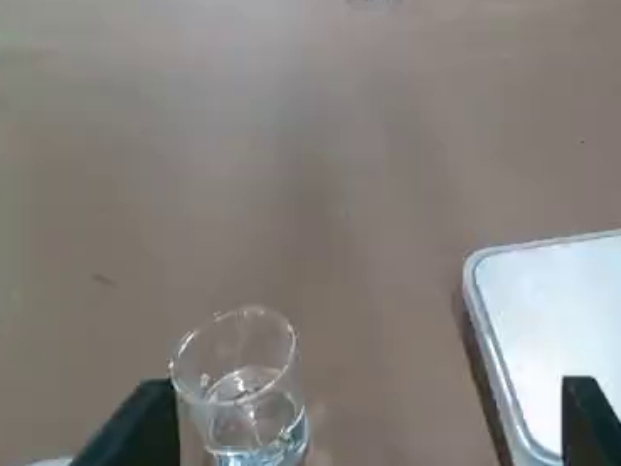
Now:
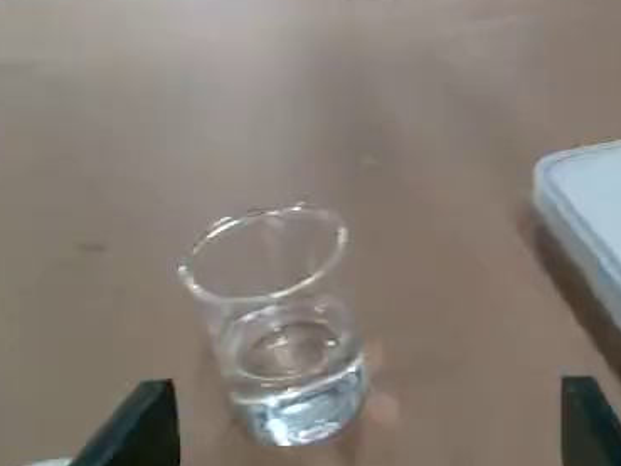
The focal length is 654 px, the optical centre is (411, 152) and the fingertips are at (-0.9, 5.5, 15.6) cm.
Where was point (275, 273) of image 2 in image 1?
[244, 356]
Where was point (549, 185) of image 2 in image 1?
[472, 283]
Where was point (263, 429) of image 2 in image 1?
out of view
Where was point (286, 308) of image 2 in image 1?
[251, 379]
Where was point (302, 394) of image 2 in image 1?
[255, 453]
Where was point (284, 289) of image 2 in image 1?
[248, 365]
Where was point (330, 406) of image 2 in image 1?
[278, 460]
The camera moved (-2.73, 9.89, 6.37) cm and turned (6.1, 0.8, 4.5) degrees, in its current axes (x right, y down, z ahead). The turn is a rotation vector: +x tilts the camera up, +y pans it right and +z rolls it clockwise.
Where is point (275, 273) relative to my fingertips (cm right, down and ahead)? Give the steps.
Match in image 1: (244, 356)
Lens distortion: small
Corrected for the turn = (244, 356) rotated by (-6.1, -0.8, -4.5) degrees = (247, 450)
Shift in y = 450 - 273 = 177 px
Pixels from centre = 450 - 152 = 298 px
Depth = (focal length * move down - pixels from centre * move ahead) / shift = (654 * 9.89 - 298 * 6.37) / 177 = (6468.06 - 1898.26) / 177 = 4569.8 / 177 = 25.8 cm
Right of the camera = (x - centre x) * depth / focal length = (275 - 411) * 25.8 / 654 = -5.4 cm
Down from the camera = (y - centre y) * depth / focal length = (273 - 152) * 25.8 / 654 = 4.8 cm
Offset = (right, down, depth) - fingertips = (-5.4, 4.8, 25.8) - (-0.9, 5.5, 15.6) = (-4.5, -0.7, 10.2) cm
Would the fingertips close on that exact spot? no
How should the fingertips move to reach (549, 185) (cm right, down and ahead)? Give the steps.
Match in image 1: (472, 283)
Lens distortion: small
Corrected for the turn = (472, 283) rotated by (-6.1, -0.8, -4.5) degrees = (477, 352)
Shift in y = 352 - 185 = 167 px
Pixels from centre = 352 - 152 = 200 px
Depth = (focal length * move down - pixels from centre * move ahead) / shift = (654 * 9.89 - 200 * 6.37) / 167 = (6468.06 - 1274) / 167 = 5194.06 / 167 = 31.1 cm
Right of the camera = (x - centre x) * depth / focal length = (549 - 411) * 31.1 / 654 = 6.6 cm
Down from the camera = (y - centre y) * depth / focal length = (185 - 152) * 31.1 / 654 = 1.6 cm
Offset = (right, down, depth) - fingertips = (6.6, 1.6, 31.1) - (-0.9, 5.5, 15.6) = (7.5, -3.9, 15.5) cm
Would the fingertips close on that exact spot? no
